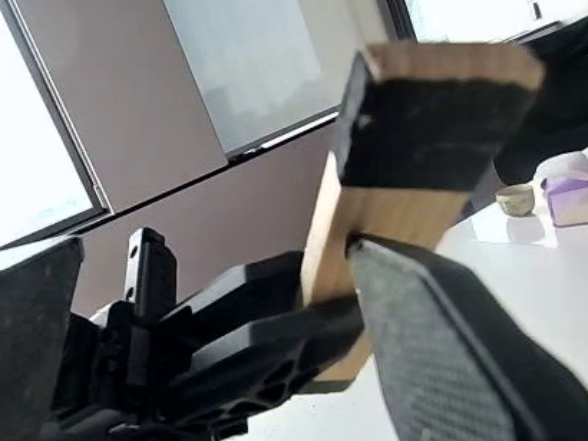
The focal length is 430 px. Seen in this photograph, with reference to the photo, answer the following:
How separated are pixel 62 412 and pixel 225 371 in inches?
2.66

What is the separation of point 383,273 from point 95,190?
4.682 ft

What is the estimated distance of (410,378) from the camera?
0.259 ft

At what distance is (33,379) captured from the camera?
0.07m

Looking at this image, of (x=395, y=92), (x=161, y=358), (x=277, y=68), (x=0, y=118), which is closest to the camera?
(x=395, y=92)

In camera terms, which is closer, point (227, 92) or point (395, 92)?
point (395, 92)

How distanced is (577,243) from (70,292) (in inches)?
26.94

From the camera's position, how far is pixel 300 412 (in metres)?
0.49

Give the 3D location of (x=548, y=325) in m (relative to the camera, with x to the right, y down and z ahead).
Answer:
(0.261, 0.109, 0.497)

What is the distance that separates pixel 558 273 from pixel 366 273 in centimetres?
57.3

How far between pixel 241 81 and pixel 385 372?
162.0cm

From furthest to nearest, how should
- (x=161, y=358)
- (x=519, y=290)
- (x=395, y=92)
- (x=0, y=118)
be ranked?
(x=0, y=118), (x=519, y=290), (x=161, y=358), (x=395, y=92)

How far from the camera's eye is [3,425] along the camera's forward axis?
65 millimetres

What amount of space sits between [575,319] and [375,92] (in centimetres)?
50.6

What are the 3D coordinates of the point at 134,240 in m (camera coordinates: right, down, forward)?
(-0.078, 0.010, 0.204)

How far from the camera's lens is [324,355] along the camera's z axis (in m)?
0.14

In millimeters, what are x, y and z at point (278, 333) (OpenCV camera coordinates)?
(-5, 35, 133)

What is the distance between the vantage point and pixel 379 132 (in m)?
0.09

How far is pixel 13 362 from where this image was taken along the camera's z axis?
68 millimetres

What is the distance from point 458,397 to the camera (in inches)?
2.59

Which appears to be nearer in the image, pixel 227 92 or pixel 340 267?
pixel 340 267

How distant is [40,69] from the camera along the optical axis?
4.062 ft
